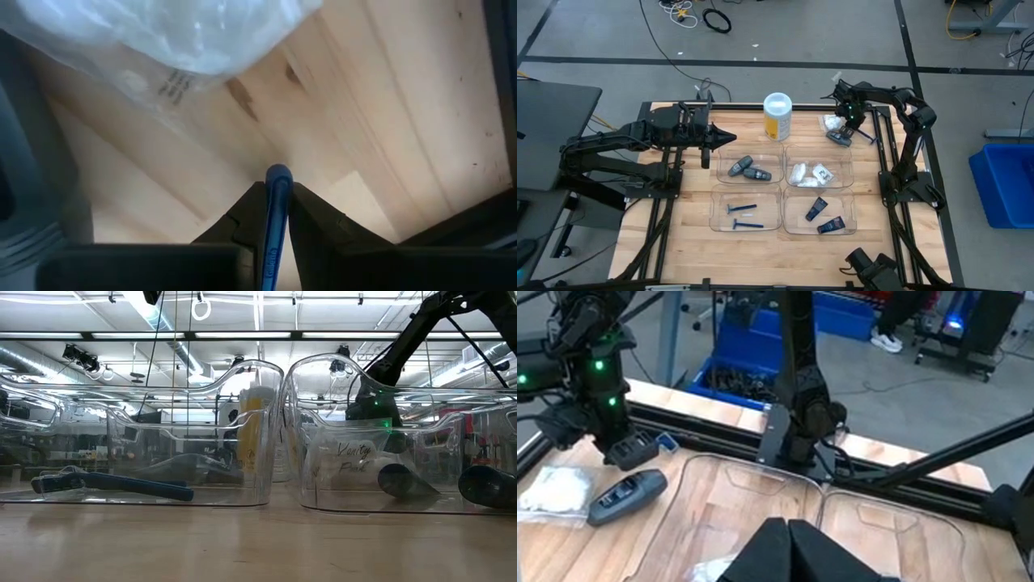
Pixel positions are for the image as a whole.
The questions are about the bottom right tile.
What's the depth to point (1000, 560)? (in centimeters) 70.8 centimeters.
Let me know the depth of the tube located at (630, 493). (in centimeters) 60.0 centimeters.
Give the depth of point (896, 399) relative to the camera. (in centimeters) 334.5 centimeters.
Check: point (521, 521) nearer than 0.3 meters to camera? No.
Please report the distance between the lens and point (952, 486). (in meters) 0.818 meters.
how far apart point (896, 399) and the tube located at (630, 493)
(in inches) 115.9 inches.
